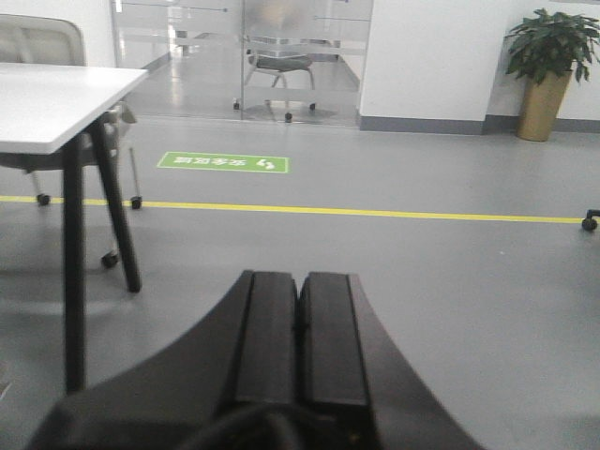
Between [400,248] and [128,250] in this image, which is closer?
[128,250]

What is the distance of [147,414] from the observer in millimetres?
68

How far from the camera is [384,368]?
88 mm

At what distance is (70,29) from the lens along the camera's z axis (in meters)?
1.403

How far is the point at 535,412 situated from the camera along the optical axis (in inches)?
48.68

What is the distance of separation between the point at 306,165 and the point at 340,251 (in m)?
1.052

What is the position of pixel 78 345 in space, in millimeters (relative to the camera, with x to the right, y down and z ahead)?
(-494, 335, 1094)

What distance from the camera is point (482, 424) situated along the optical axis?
1193 mm

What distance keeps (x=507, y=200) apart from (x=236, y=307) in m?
2.719

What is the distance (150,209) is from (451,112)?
2471 millimetres

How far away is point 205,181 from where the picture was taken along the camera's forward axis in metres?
2.591

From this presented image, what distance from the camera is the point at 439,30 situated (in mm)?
3385

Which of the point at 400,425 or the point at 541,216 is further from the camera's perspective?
the point at 541,216

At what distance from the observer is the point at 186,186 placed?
2.508m

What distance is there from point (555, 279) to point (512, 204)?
0.724 m

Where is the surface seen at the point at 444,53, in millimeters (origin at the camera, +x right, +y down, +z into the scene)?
(1141, -1094, 3447)

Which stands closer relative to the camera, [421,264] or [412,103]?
[421,264]
